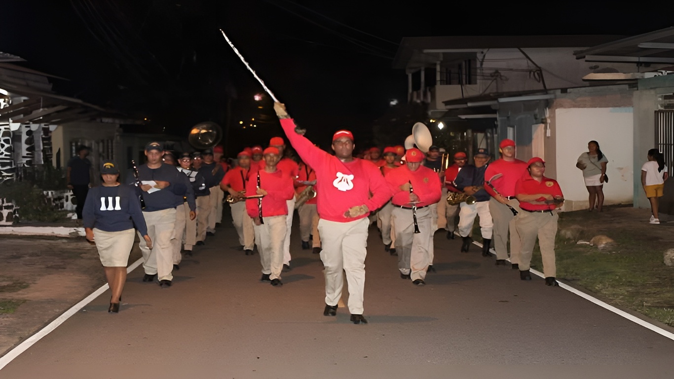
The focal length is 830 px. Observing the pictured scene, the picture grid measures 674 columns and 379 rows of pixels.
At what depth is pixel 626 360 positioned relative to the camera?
6.93 metres

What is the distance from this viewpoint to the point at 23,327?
861 centimetres

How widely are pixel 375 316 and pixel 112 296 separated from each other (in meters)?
3.02

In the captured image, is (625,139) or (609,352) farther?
(625,139)

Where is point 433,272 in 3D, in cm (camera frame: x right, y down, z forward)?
(146, 126, 1259)

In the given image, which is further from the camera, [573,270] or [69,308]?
[573,270]

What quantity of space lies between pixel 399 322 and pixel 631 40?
9263 millimetres

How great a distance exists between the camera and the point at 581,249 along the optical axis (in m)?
15.1

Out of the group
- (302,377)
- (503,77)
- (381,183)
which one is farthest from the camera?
(503,77)

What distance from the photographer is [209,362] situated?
6.94 m

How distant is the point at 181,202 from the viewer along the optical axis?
12000mm

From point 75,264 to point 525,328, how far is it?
8.20m

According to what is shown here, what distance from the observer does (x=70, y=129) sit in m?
24.8

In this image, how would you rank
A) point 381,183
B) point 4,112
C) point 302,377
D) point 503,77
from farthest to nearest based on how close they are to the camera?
point 503,77 → point 4,112 → point 381,183 → point 302,377

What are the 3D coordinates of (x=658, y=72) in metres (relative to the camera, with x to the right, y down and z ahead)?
(7.41, -2.68, 19.14)

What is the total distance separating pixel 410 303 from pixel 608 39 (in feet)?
112

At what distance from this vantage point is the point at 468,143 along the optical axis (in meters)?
39.2

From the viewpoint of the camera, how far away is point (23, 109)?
2000cm

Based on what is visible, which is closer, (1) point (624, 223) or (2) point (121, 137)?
(1) point (624, 223)

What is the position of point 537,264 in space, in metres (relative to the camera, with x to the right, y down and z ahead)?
(3.27, 1.22, 13.57)

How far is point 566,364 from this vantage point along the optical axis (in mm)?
6770

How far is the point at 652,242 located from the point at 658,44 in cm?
387

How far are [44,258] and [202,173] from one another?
379cm
